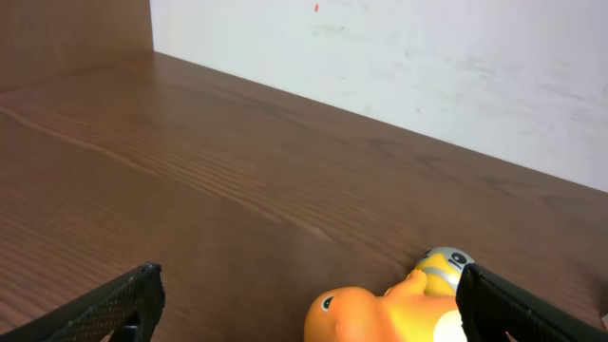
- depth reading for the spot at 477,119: 565 millimetres
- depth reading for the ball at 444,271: 261 millimetres
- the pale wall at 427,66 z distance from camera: 549 millimetres
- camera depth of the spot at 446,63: 536 millimetres
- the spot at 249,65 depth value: 658 millimetres
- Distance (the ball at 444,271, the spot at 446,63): 409 millimetres
